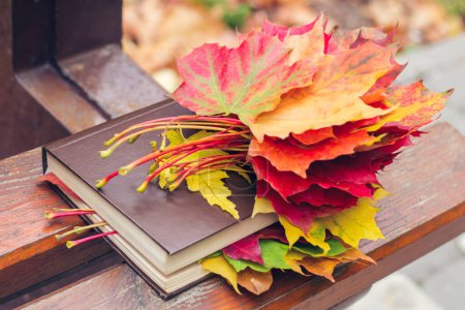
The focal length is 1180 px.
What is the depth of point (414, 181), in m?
1.225
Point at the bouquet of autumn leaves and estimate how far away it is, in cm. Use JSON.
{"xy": [289, 143], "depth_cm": 100.9}
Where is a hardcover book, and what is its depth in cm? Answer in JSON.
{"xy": [153, 211], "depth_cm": 101.2}
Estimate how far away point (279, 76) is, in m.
1.033
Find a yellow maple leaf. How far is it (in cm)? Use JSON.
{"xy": [330, 94], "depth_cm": 102.0}
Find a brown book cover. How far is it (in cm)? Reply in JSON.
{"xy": [153, 204], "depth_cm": 102.0}
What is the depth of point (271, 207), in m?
1.030
